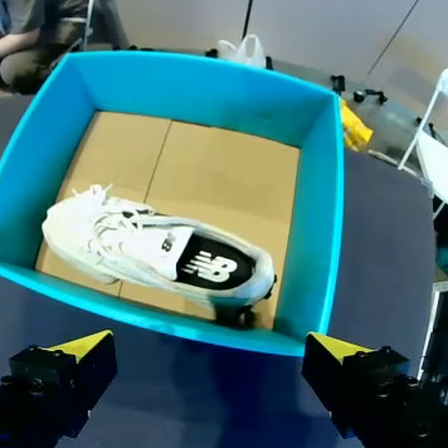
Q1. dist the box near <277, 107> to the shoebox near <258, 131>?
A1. 6.5 cm

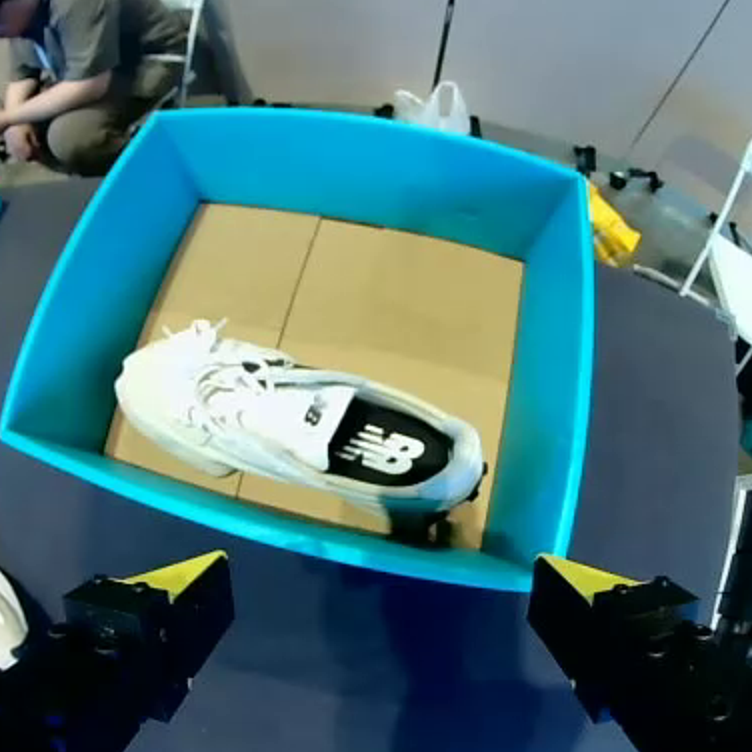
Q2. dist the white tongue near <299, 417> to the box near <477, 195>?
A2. 24.2 cm

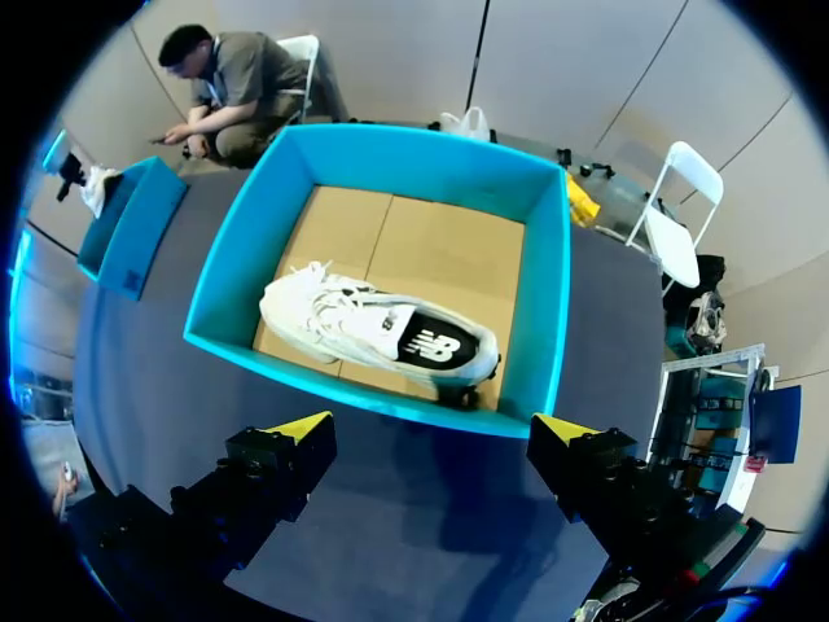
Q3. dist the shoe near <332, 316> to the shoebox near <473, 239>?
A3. 23.3 cm

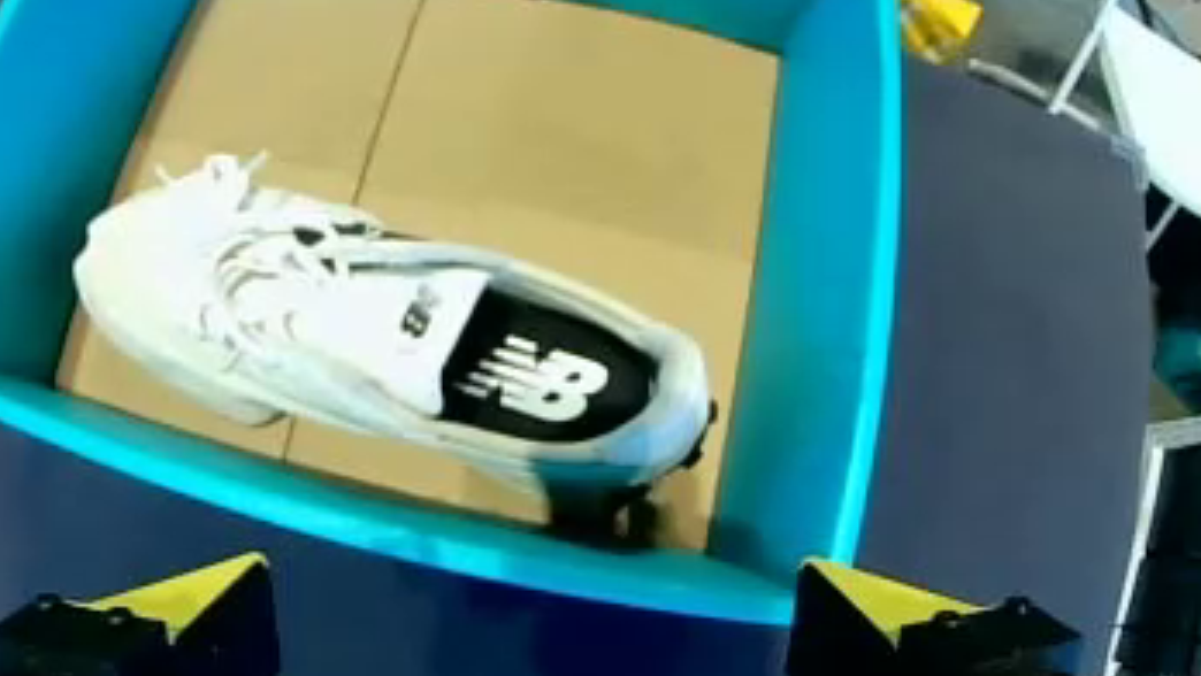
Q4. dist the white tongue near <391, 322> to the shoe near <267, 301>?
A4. 5.5 cm

